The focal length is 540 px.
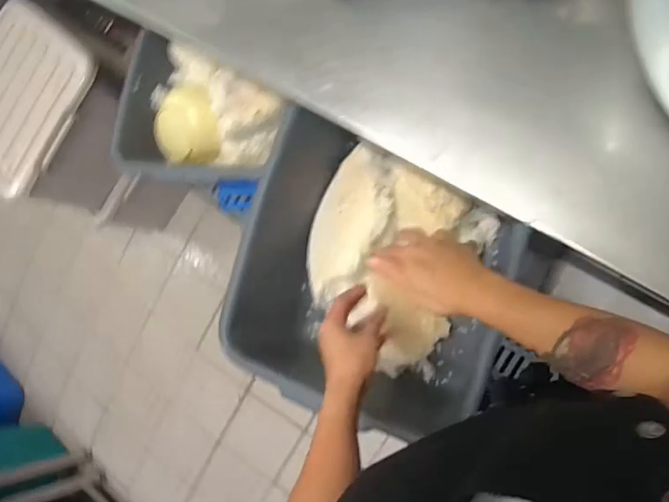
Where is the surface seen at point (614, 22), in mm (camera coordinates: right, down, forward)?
(330, -273, 540)

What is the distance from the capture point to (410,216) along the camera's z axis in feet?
2.597

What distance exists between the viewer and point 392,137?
0.624 metres

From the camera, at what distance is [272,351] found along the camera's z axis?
803mm

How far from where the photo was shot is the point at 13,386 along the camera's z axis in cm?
191.3

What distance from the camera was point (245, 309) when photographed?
2.537ft

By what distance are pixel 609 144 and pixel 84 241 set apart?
6.047ft

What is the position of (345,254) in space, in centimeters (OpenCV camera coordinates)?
(1.6, 0.5, 79.1)

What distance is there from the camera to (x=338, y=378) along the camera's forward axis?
22.15 inches

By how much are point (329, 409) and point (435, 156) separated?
306 mm

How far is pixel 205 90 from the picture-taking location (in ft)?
2.966

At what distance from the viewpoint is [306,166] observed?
803mm

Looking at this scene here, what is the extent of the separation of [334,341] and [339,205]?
280 millimetres

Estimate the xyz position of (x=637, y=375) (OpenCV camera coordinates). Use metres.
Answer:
(0.221, 0.099, 0.350)

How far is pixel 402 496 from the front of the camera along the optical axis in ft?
1.051
